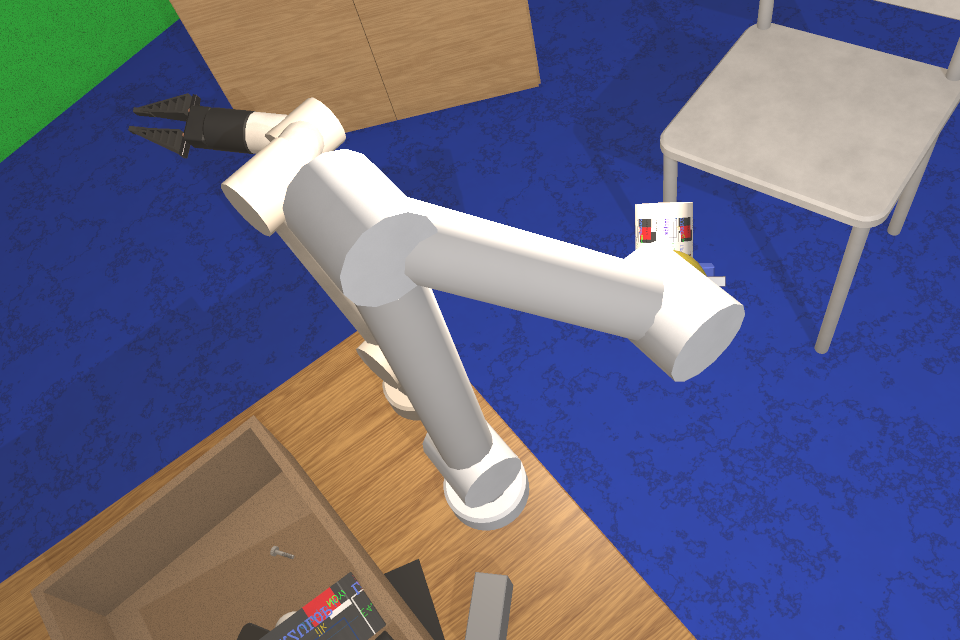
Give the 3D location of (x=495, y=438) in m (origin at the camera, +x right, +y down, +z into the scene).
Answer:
(0.017, 0.128, 0.833)

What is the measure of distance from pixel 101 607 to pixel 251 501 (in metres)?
0.207

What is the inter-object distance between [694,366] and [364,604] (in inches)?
16.30

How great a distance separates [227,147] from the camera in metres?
1.003

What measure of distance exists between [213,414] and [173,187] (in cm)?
87.5

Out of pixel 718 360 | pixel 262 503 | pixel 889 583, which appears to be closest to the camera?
pixel 262 503

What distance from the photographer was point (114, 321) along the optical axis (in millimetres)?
2165

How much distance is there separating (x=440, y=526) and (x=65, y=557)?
49.8cm

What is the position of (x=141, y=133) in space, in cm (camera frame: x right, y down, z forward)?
(-44.9, -24.7, 102.6)

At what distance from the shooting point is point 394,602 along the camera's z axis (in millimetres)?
767

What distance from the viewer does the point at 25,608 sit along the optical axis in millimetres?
973

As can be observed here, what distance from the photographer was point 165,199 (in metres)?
2.406

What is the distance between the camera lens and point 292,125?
94.6 centimetres

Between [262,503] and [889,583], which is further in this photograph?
[889,583]

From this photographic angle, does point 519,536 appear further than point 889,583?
No

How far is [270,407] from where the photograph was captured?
1068 millimetres

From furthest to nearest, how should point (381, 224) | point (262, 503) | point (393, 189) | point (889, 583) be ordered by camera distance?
point (889, 583), point (262, 503), point (393, 189), point (381, 224)

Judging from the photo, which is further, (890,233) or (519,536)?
(890,233)

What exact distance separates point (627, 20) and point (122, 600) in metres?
2.177

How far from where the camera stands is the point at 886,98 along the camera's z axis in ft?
4.808

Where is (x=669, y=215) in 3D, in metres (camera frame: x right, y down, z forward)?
(0.199, -0.110, 0.812)

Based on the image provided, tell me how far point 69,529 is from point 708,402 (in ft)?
4.949

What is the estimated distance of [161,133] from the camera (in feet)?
3.333
